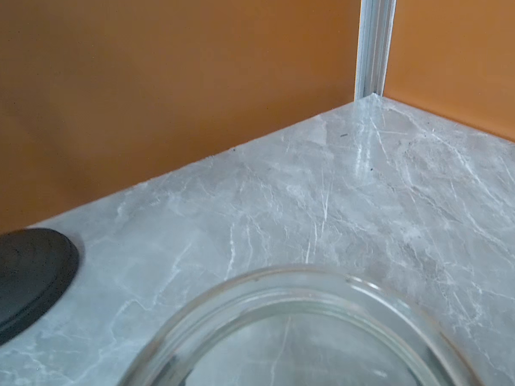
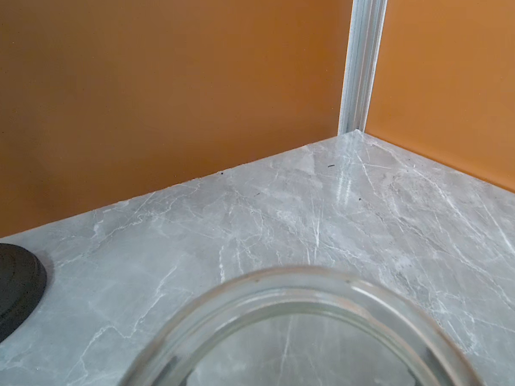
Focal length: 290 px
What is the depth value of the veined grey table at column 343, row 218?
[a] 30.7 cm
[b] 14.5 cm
[a]
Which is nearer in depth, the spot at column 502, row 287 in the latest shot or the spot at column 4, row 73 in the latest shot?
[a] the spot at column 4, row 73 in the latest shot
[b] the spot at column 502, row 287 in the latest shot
[b]
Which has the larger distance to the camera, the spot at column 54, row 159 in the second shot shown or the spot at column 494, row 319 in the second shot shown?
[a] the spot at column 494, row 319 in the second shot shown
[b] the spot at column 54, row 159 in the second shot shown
[b]
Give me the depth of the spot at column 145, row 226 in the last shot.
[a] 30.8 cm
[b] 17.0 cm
[a]
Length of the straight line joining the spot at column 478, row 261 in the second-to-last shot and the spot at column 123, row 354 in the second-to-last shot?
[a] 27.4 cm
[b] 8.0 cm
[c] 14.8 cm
[a]
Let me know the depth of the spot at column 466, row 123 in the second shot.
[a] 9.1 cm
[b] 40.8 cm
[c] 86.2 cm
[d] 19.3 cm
[b]
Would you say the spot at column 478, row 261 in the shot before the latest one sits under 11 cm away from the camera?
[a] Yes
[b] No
[b]
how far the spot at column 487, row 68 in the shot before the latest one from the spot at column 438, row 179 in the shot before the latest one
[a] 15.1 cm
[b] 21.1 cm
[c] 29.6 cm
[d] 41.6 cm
[b]
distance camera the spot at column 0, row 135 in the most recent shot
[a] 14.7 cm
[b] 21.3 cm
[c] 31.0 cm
[c]
